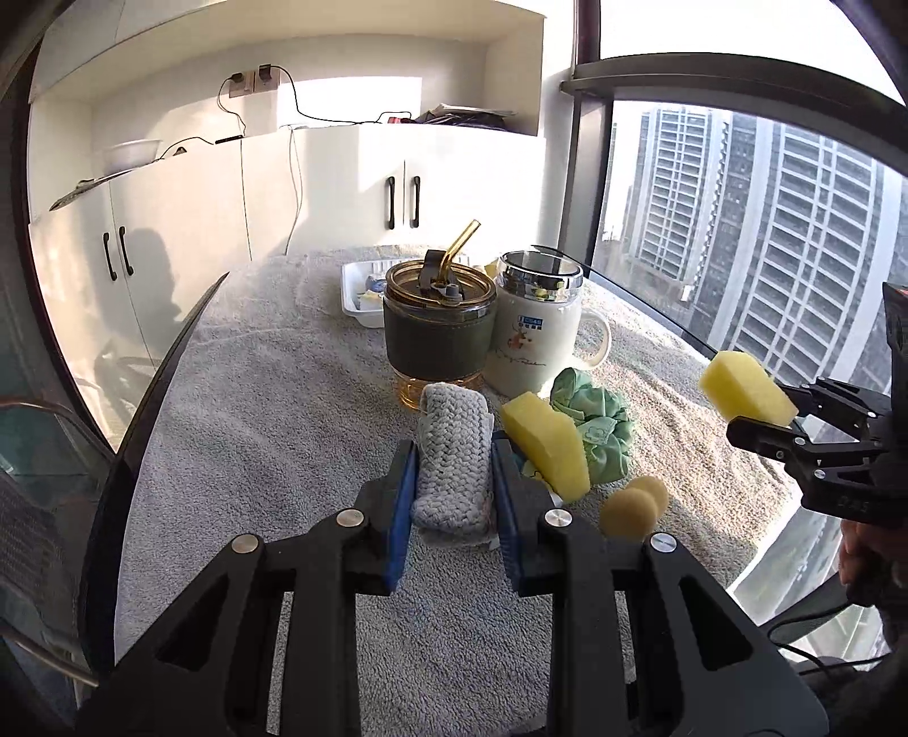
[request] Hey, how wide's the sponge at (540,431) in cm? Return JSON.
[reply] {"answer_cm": 3.4}
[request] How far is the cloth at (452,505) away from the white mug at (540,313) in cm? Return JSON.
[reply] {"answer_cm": 21.0}
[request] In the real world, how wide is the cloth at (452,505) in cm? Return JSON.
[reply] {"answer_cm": 2.2}
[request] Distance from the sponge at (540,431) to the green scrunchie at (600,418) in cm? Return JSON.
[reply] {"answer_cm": 6.4}
